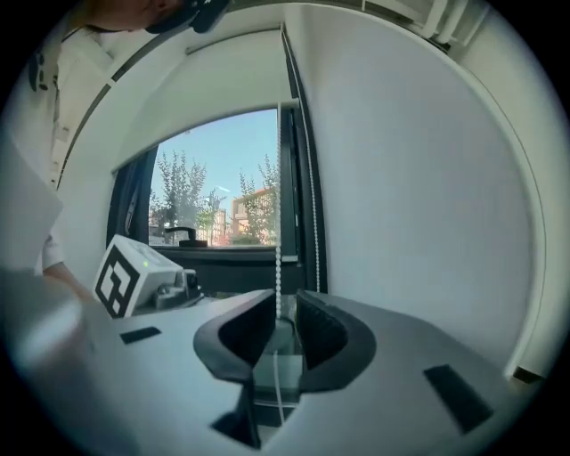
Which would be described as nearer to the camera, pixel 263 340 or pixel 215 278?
pixel 263 340

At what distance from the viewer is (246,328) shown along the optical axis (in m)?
0.064

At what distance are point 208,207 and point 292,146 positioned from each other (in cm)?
32.3

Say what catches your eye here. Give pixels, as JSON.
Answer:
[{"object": "plain white band", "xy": [204, 88]}]

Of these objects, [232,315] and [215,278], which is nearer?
[232,315]

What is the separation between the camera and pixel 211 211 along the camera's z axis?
40.9 cm

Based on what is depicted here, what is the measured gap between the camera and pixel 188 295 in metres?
0.118

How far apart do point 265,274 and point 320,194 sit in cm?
19.4

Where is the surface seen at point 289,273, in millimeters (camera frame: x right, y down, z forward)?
(7, 99, 271)

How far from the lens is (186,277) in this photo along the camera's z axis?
4.84 inches

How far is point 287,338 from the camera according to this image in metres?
0.099

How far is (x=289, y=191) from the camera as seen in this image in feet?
0.906

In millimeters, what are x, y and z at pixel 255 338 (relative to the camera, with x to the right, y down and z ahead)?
(-19, 72, 70)

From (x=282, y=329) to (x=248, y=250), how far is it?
19.9cm

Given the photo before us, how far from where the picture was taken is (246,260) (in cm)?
26.5

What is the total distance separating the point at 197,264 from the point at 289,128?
0.408 metres

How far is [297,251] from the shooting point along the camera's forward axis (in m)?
0.264
